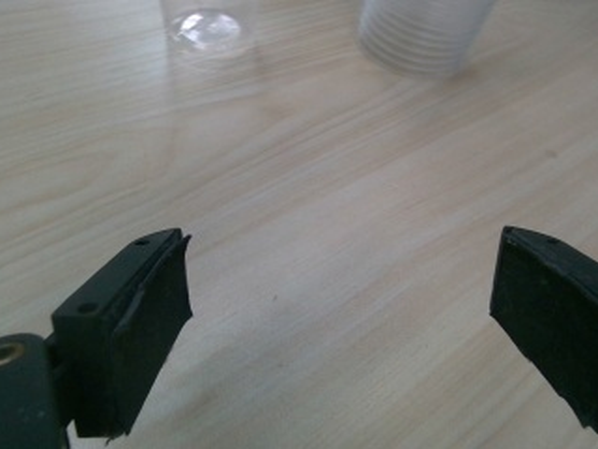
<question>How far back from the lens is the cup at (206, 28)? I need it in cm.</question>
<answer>It's 23.1 centimetres away.</answer>
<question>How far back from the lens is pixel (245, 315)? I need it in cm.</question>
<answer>It's 14.7 centimetres away.</answer>
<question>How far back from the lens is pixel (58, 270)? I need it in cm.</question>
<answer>It's 14.5 centimetres away.</answer>
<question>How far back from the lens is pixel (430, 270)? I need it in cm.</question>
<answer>It's 16.9 centimetres away.</answer>
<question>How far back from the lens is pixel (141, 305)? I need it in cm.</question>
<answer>It's 7.3 centimetres away.</answer>
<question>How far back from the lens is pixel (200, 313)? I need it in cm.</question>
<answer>It's 14.4 centimetres away.</answer>
